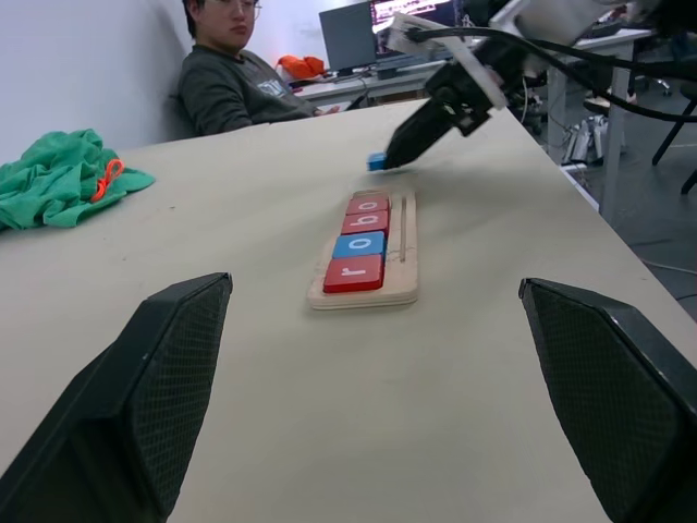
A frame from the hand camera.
nearer item, the spot at pixel x=571, y=316 vs the seated person at pixel x=234, y=81 ... spot at pixel x=571, y=316
nearer item, the spot at pixel x=399, y=327 vs the spot at pixel x=214, y=359 ... spot at pixel x=214, y=359
nearer item, the spot at pixel x=157, y=472 vs the spot at pixel x=415, y=284 ... spot at pixel x=157, y=472
